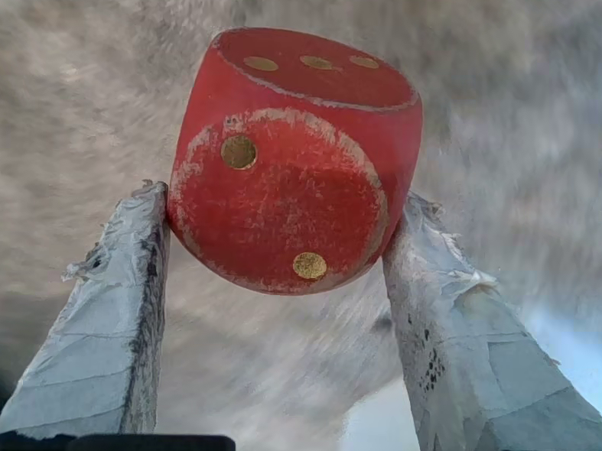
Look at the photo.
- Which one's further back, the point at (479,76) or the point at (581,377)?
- The point at (581,377)
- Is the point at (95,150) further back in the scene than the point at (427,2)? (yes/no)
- Yes
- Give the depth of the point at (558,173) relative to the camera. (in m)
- About 0.248 m
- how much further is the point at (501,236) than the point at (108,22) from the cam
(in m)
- About 0.041 m
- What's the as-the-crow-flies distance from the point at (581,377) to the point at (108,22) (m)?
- About 0.331 m
